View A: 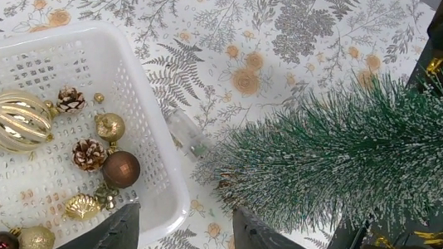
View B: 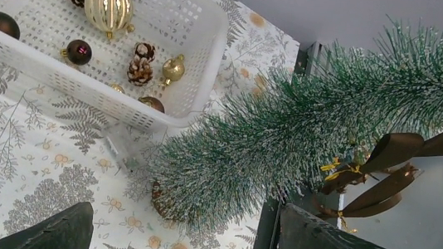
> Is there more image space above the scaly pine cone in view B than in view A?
no
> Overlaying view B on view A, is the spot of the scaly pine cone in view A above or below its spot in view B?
below
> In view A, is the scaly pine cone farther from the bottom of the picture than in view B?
no
